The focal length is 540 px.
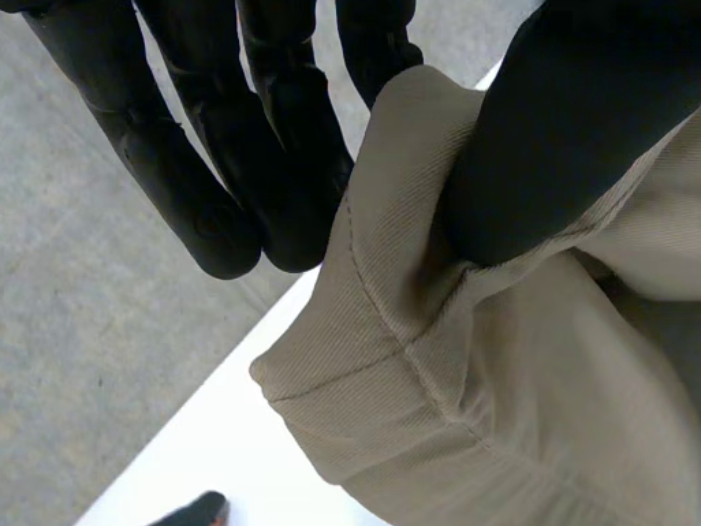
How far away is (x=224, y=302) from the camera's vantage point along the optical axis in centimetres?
75.2

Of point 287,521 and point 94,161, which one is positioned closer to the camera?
point 287,521

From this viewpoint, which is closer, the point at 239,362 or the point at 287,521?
the point at 287,521

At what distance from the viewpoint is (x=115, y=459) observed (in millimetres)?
706

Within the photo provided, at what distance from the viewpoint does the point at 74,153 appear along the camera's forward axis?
0.643 metres

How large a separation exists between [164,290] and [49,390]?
0.182 metres

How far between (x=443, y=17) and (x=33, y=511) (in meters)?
0.924

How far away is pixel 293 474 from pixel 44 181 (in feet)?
1.484

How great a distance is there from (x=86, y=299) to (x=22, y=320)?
0.073 meters

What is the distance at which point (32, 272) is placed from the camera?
635 mm

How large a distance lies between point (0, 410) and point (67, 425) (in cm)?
7.7

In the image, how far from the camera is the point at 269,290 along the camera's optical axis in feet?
2.568

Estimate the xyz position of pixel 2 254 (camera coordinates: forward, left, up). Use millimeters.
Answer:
(619, 403, 9)

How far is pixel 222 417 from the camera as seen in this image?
2.023 ft

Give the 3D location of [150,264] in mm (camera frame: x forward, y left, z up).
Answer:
(698, 259, -2)

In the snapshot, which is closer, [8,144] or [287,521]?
[287,521]

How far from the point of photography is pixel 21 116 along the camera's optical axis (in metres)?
0.614

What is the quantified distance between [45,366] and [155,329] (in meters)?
0.134

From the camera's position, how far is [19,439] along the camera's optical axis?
648 mm

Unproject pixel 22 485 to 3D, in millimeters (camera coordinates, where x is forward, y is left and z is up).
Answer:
(657, 408, -278)

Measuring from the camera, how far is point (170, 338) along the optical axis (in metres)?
0.721
